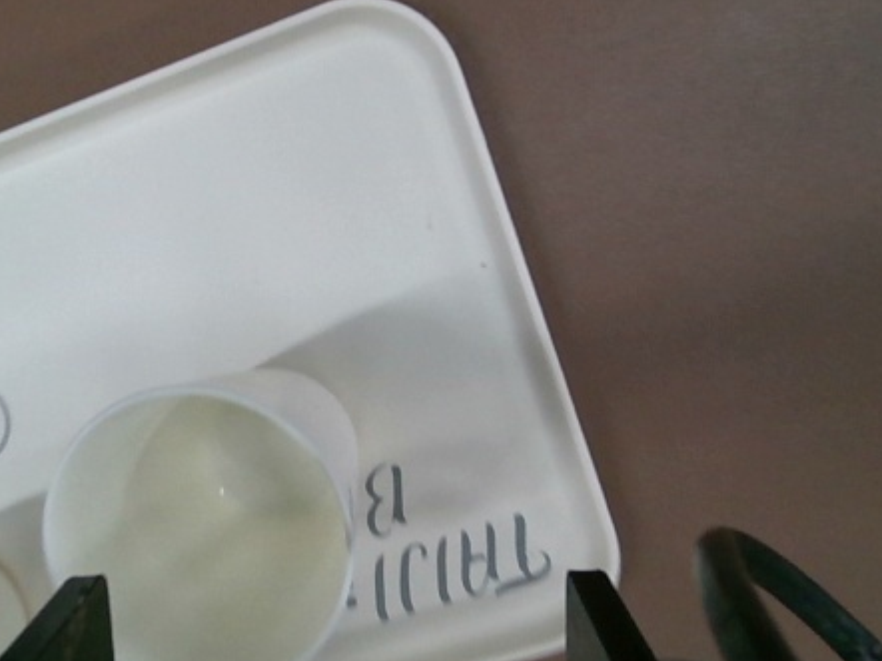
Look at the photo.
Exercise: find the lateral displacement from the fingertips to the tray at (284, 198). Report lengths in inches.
Close to 0.9 inches left.
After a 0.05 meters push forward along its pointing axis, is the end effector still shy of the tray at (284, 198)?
Yes.
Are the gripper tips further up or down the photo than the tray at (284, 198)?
The gripper tips are further down in the photo.
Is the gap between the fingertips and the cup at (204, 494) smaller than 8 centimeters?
No.
